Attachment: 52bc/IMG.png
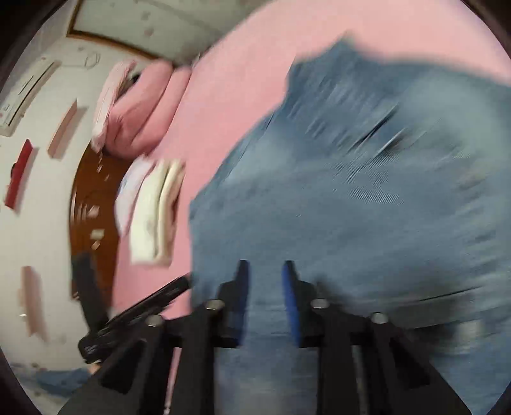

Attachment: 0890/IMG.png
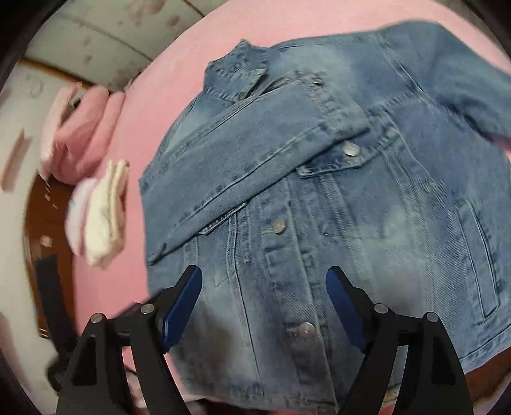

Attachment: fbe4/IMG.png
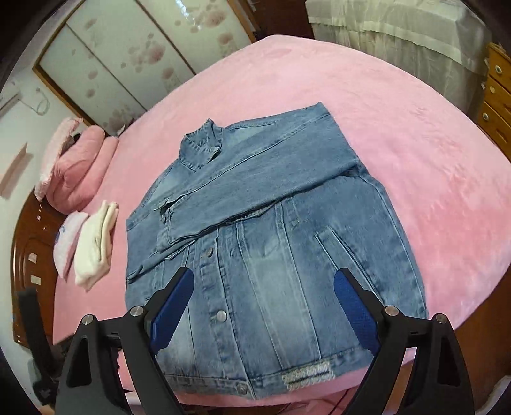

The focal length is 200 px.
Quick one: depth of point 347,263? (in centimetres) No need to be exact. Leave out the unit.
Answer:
25
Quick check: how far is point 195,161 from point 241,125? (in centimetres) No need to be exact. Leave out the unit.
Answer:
17
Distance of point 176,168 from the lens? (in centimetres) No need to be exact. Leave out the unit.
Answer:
55
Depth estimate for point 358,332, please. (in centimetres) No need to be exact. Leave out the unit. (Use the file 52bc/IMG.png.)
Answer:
6
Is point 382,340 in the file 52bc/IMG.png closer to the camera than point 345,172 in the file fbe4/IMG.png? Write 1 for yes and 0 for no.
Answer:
1
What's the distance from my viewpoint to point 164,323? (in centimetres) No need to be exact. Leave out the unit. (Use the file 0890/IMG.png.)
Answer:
7
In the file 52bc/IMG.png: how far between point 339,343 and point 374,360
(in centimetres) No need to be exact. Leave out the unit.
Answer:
2
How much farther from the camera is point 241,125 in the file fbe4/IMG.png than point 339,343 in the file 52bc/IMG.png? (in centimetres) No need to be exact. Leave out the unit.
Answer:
45
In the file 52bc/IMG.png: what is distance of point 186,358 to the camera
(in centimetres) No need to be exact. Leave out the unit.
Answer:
5
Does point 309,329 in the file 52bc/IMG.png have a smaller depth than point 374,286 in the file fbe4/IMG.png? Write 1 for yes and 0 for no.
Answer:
1
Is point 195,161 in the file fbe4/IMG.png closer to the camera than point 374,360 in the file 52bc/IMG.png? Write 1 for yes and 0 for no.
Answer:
0
